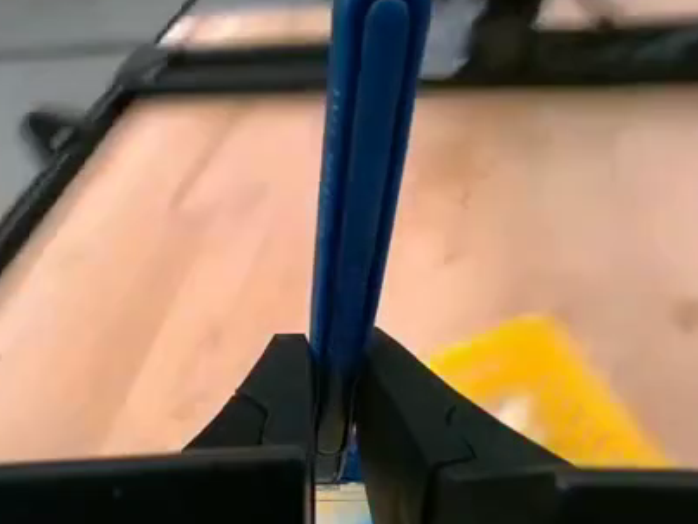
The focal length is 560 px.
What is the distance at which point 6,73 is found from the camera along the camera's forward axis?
100.03 inches

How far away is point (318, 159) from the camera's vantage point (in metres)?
0.44

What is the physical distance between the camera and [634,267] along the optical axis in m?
0.34

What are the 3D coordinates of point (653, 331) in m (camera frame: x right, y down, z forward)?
(0.158, 0.036, 0.313)

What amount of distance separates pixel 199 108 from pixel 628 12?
1.272 ft

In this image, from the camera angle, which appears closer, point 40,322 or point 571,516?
point 571,516

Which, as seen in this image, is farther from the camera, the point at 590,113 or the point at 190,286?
the point at 590,113

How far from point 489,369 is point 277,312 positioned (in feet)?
0.46

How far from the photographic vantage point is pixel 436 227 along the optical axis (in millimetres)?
381

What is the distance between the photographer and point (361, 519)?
0.693 ft

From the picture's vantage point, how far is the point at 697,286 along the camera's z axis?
0.33m

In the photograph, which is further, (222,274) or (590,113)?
(590,113)

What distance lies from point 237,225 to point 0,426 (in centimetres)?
20.1

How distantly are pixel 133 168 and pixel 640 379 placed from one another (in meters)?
0.40

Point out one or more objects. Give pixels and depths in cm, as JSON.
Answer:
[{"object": "dark-blue razor-like stick", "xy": [368, 158], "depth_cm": 6.7}]

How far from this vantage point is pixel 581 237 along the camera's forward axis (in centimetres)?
36.1

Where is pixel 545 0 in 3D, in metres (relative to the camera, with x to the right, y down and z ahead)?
(0.155, -0.209, 0.462)

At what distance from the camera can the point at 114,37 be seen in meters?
2.61
